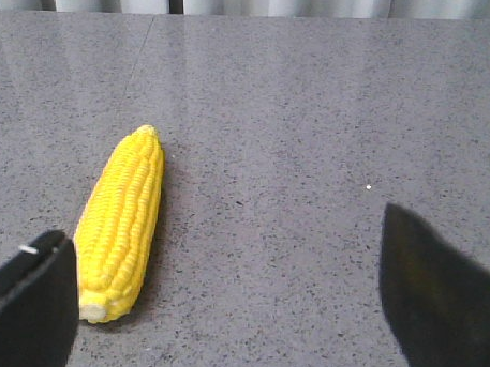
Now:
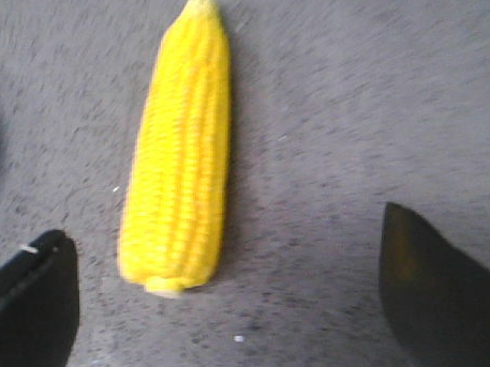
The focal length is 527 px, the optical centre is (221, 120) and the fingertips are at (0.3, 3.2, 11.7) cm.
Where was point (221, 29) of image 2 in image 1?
[159, 146]
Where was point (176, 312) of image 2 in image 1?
[97, 348]
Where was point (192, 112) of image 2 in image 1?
[132, 182]
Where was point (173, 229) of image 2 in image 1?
[107, 250]
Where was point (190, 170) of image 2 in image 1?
[126, 216]
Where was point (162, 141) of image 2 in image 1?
[106, 199]
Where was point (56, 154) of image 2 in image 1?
[10, 236]
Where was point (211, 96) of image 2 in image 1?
[148, 177]
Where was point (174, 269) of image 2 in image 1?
[104, 278]
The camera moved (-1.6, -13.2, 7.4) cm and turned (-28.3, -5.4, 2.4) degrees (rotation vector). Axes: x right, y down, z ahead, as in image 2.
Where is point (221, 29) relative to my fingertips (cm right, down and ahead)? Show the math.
In image 1: (159, 146)
Lens distortion: small
Without the rotation = (159, 146) rotated by (28.3, 5.4, -2.4) degrees = (201, -129)
Shift in y = -129 − 29 = -158 px
Pixels from centre = -129 − 120 = -249 px
Depth = (focal length × move down − pixels from centre × move ahead) / shift = (527 × (-13.2) − (-249) × 7.4) / (-158) = (-6956.4 − (-1842.6)) / (-158) = -5113.8 / (-158) = 32.4 cm
Right of the camera = (x − centre x) × depth / focal length = (221 − 221) × 32.4 / 527 = 0.0 cm
Down from the camera = (y − centre y) × depth / focal length = (29 − 120) × 32.4 / 527 = -5.6 cm
From the fingertips = (right, down, depth) − fingertips = (0.0, -5.6, 32.4) − (0.3, 3.2, 11.7) = (-0.3, -8.8, 20.7) cm
Between the fingers? no
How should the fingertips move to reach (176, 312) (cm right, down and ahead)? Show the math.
In image 1: (97, 348)
Lens distortion: small
Without the rotation = (97, 348) rotated by (28.3, 5.4, -2.4) degrees = (161, 77)
Shift in y = 77 − 312 = -235 px
Pixels from centre = 77 − 120 = -43 px
Depth = (focal length × move down − pixels from centre × move ahead) / shift = (527 × (-13.2) − (-43) × 7.4) / (-235) = (-6956.4 − (-318.2)) / (-235) = -6638.2 / (-235) = 28.2 cm
Right of the camera = (x − centre x) × depth / focal length = (176 − 221) × 28.2 / 527 = -2.4 cm
Down from the camera = (y − centre y) × depth / focal length = (312 − 120) × 28.2 / 527 = 10.3 cm
From the fingertips = (right, down, depth) − fingertips = (-2.4, 10.3, 28.2) − (0.3, 3.2, 11.7) = (-2.7, 7.1, 16.5) cm
Between the fingers? no
